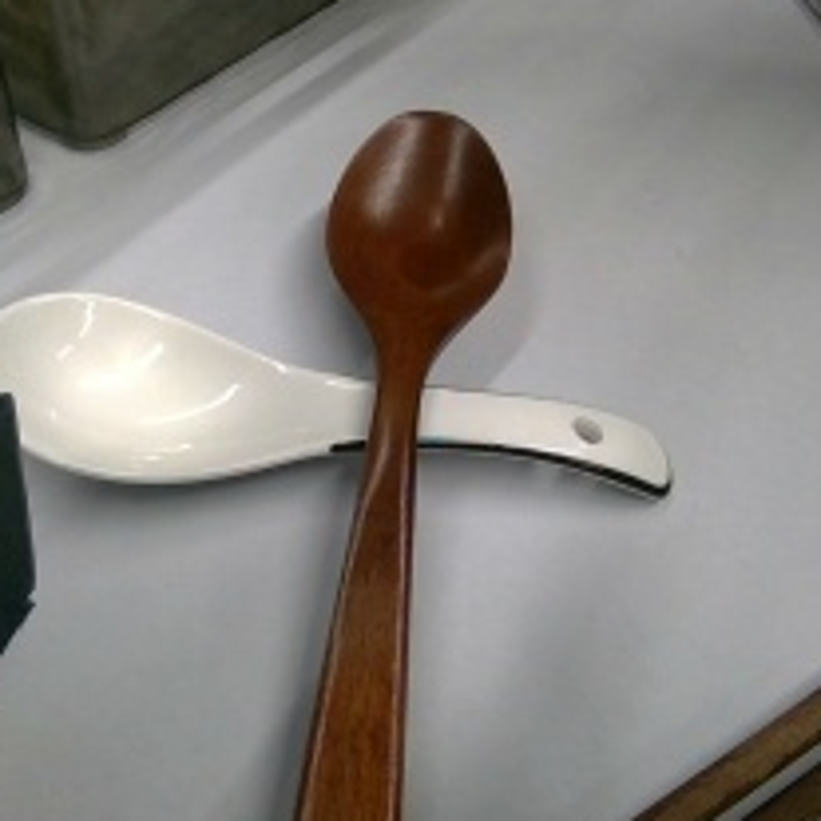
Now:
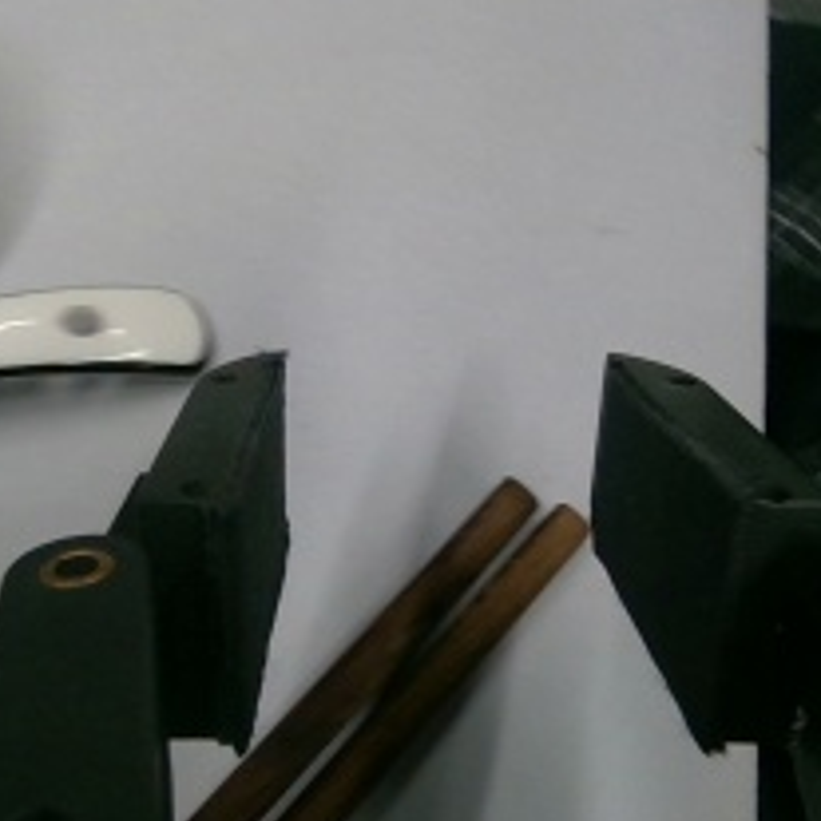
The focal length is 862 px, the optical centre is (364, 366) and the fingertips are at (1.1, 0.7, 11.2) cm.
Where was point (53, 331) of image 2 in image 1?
[570, 433]
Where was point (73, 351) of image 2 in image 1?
[581, 451]
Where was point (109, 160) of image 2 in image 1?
[588, 314]
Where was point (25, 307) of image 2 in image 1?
[552, 410]
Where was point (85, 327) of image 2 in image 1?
[591, 436]
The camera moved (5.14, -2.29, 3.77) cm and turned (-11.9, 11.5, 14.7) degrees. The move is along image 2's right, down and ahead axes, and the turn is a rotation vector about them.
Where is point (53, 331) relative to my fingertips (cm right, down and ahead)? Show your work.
Match in image 1: (570, 433)
Lens distortion: small
Corrected for the turn = (570, 433) rotated by (11.9, -11.5, -14.7) degrees = (383, 223)
Disparity in x = 383 - 53 = 330 px
Pixels from centre = 383 - 364 = 19 px
Depth = (focal length × move right - pixels from centre × move ahead) / disparity = (862 × 5.14 - 19 × 3.77) / 330 = (4430.68 - 71.63) / 330 = 4359.05 / 330 = 13.2 cm
Right of the camera = (x - centre x) × depth / focal length = (53 - 364) × 13.2 / 862 = -4.8 cm
Down from the camera = (y - centre y) × depth / focal length = (331 - 366) × 13.2 / 862 = -0.5 cm
From the fingertips = (right, down, depth) - fingertips = (-4.8, -0.5, 13.2) - (1.1, 0.7, 11.2) = (-5.9, -1.2, 2.0) cm
Between the fingers? no
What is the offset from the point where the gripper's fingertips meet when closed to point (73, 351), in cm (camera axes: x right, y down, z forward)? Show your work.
Match in image 1: (581, 451)
Lens distortion: small
Corrected for the turn = (581, 451) rotated by (11.9, -11.5, -14.7) degrees = (397, 238)
Disparity in x = 397 - 73 = 324 px
Pixels from centre = 397 - 364 = 33 px
Depth = (focal length × move right - pixels from centre × move ahead) / disparity = (862 × 5.14 - 33 × 3.77) / 324 = (4430.68 - 124.41) / 324 = 4306.27 / 324 = 13.3 cm
Right of the camera = (x - centre x) × depth / focal length = (73 - 364) × 13.3 / 862 = -4.5 cm
Down from the camera = (y - centre y) × depth / focal length = (351 - 366) × 13.3 / 862 = -0.2 cm
From the fingertips = (right, down, depth) - fingertips = (-4.5, -0.2, 13.3) - (1.1, 0.7, 11.2) = (-5.6, -0.9, 2.1) cm
Between the fingers? no
